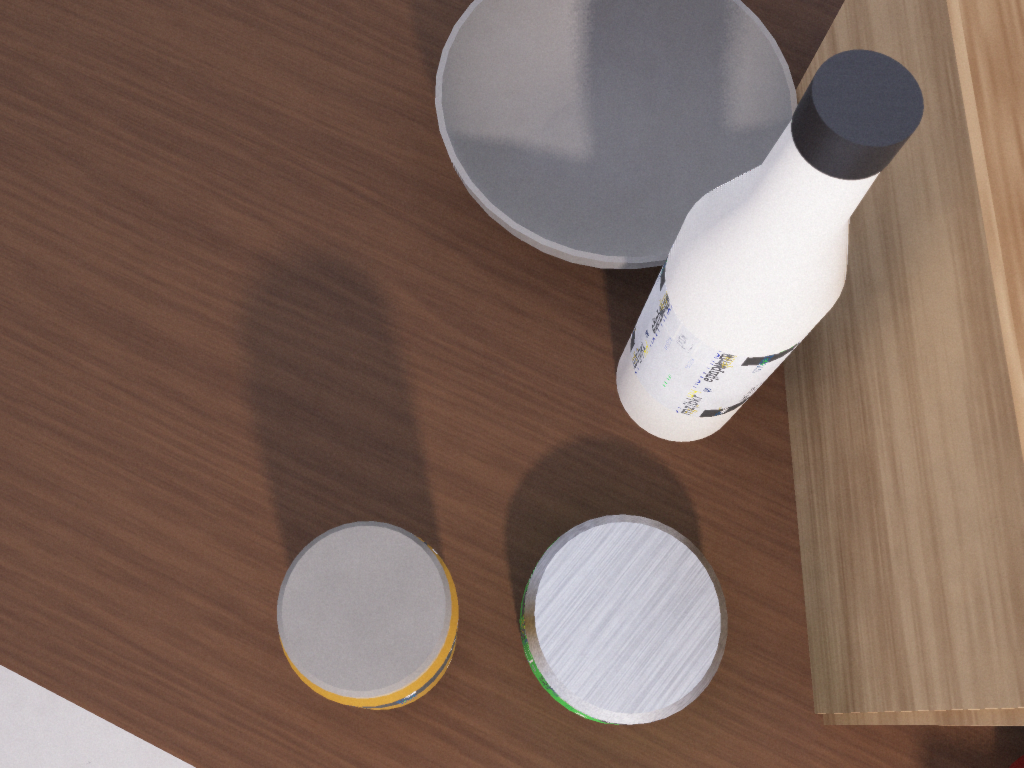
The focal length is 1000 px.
In camera coordinates, the jar at pixel 368,615 has a depth of thirteen inches.
The depth of the can at pixel 623,620 is sixteen inches.
From the camera's viewpoint, the farther of the point at 684,34 and the bottle at pixel 765,252 is the point at 684,34.
Seen from the camera, the bowl at pixel 607,117 lies at a depth of twenty-one inches.
The camera sees the point at 885,175 at a depth of fifteen inches.
The direct distance between the can at pixel 623,620 and the bowl at pixel 607,117 works out to ten inches.
